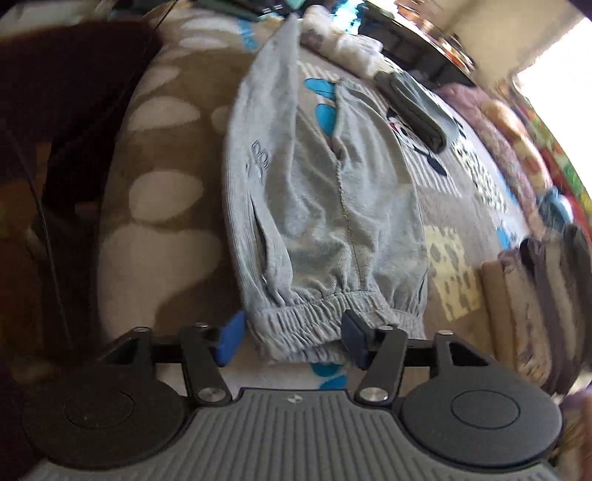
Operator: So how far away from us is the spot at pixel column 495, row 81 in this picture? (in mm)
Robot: 1270
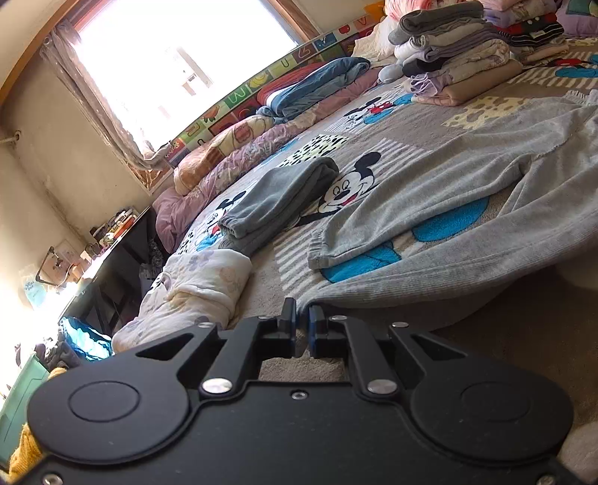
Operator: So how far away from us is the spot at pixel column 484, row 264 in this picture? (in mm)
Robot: 117
